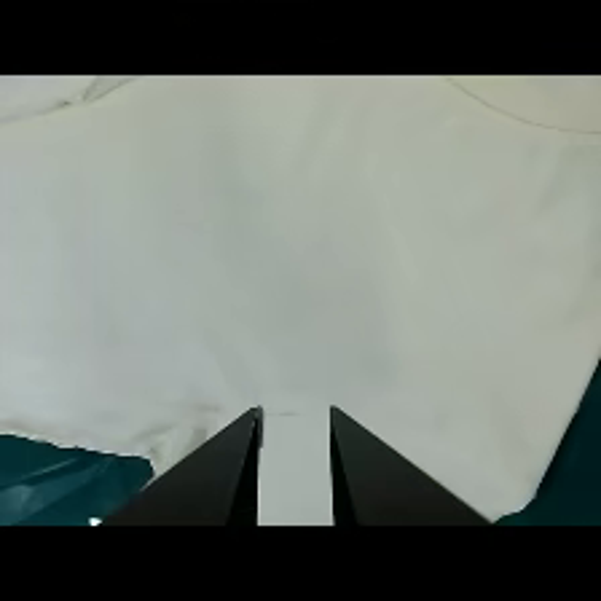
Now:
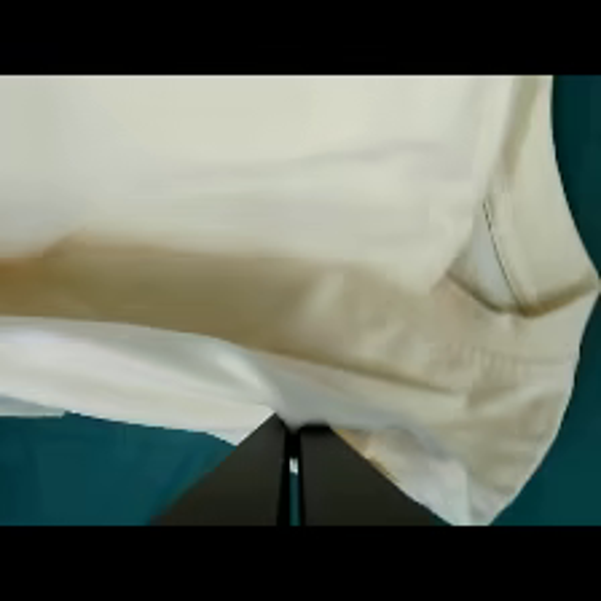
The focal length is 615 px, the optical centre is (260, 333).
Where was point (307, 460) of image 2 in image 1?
on the gripper
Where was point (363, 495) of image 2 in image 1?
on the gripper
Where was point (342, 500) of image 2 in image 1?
on the gripper
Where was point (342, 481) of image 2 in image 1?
on the gripper
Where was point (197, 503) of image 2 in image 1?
on the gripper
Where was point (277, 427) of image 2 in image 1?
on the gripper
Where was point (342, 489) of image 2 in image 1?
on the gripper
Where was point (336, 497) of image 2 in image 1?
on the gripper
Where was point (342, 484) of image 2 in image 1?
on the gripper
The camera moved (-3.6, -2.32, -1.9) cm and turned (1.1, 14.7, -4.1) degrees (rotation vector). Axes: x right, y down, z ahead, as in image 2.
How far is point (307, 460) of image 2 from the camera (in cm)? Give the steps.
In image 1: it moves with the camera, so can't triangulate
Estimated depth ≈ 13.2 cm
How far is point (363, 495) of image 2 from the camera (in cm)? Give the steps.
In image 1: it moves with the camera, so can't triangulate
Estimated depth ≈ 11.3 cm
